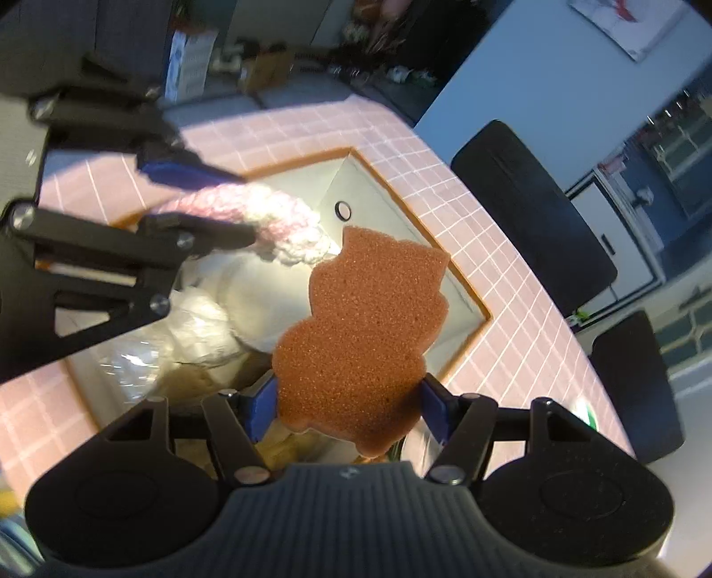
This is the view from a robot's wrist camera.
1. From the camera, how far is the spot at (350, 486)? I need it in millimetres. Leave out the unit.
57
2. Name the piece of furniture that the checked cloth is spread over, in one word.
Table
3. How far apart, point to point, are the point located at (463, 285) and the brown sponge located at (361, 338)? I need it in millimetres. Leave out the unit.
187
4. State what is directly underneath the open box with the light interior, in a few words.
A pink checked tablecloth
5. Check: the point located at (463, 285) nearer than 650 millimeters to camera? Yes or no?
yes
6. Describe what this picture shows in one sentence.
A gripper holds a brown, bear-shaped sponge above an open box of assorted items on a table with a pink checked cloth, while another gripper at the left is by a pink and white fluffy item.
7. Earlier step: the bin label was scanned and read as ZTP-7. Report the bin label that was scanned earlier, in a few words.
ZTP-7
